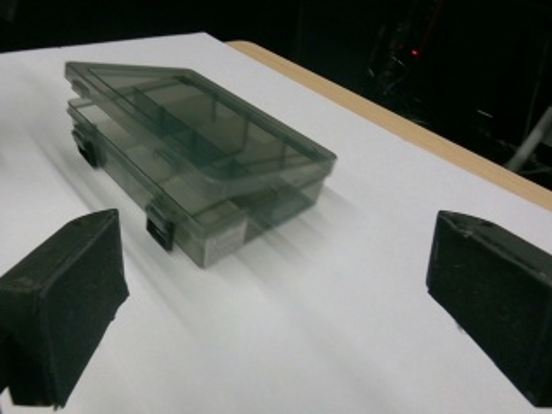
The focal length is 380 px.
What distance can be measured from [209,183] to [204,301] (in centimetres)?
7.9

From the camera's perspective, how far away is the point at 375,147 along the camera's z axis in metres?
0.417

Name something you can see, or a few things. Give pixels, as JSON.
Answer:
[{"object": "box", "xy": [199, 147]}]

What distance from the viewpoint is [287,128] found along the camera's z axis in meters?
0.324

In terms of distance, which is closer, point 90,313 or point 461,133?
point 90,313

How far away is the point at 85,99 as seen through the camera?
0.310 m

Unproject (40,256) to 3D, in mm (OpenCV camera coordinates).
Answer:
(-45, 9, 67)

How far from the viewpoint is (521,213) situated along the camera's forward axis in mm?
363

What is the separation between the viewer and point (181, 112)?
0.342 meters

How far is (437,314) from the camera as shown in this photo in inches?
10.06

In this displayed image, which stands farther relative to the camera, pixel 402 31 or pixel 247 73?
pixel 402 31

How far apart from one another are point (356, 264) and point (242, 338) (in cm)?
10.5

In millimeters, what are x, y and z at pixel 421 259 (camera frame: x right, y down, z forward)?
(110, 40, 294)

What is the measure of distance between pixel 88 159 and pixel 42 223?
7.2 centimetres

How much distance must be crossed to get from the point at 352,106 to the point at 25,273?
0.530 m

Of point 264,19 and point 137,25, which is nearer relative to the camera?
point 137,25

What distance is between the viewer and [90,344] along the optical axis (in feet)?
0.246

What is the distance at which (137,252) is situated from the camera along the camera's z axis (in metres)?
0.249
